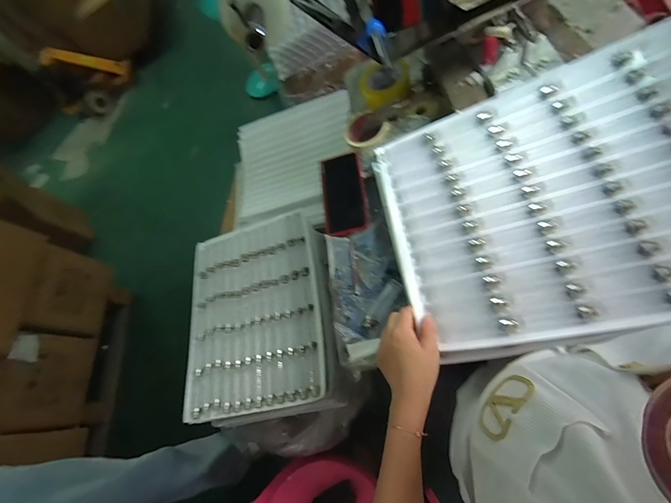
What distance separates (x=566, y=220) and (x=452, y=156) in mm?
174

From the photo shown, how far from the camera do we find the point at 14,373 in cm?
108.1

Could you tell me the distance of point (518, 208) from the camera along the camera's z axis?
16.43 inches

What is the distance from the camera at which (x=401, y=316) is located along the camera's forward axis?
1.328 feet

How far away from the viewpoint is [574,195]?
39.6cm

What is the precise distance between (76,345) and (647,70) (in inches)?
74.18

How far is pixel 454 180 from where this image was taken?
0.459 meters

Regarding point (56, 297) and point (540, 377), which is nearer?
point (540, 377)

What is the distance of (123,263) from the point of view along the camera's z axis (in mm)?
1518

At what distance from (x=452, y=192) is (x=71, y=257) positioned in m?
1.639

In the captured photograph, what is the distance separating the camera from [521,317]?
0.380m

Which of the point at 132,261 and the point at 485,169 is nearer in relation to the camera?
the point at 485,169

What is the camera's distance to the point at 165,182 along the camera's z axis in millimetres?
1487

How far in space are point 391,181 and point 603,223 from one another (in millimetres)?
279

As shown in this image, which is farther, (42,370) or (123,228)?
(123,228)

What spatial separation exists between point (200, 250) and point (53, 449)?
0.965 metres

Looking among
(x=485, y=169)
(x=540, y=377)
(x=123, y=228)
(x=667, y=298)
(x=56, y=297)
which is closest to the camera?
(x=540, y=377)

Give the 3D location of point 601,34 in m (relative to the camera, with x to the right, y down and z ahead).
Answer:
(0.511, -0.417, 0.593)

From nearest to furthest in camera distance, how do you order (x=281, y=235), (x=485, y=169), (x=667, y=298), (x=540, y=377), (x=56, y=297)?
(x=540, y=377) → (x=667, y=298) → (x=485, y=169) → (x=281, y=235) → (x=56, y=297)

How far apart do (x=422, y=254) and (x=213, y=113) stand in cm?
132.0

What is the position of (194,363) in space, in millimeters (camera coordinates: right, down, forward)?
(-343, 272, 751)

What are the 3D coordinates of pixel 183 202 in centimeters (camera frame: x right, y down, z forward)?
(-74.7, -24.2, 152.2)

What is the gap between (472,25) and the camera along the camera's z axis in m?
0.427
